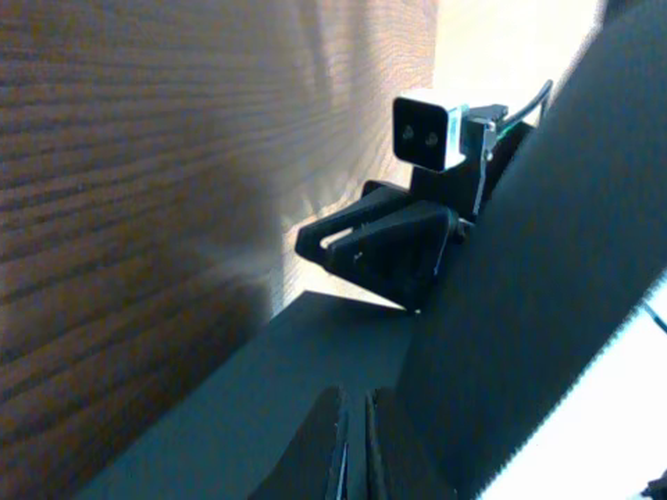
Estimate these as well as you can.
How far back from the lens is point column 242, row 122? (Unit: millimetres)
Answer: I'd say 237 millimetres.
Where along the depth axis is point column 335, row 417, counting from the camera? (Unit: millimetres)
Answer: Depth: 77 millimetres.
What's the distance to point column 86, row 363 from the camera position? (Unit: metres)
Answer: Around 0.161 metres.
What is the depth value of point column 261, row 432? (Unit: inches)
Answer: The depth is 6.8 inches.
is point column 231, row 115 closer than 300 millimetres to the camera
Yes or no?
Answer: yes
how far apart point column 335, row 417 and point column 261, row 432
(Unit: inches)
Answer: ~4.2 inches
